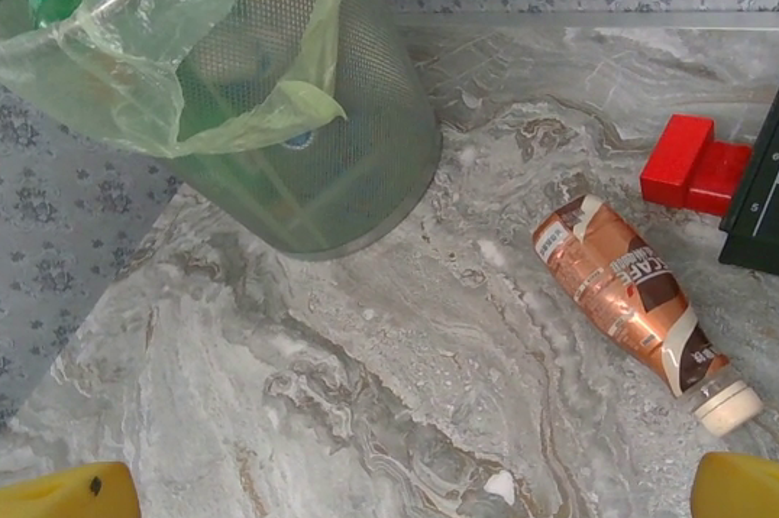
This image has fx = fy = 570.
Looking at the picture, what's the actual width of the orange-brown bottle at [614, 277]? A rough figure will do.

About 2 inches.

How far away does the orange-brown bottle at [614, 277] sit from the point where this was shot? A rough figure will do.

About 13 inches.

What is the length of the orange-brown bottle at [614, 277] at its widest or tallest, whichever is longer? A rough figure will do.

About 6 inches.

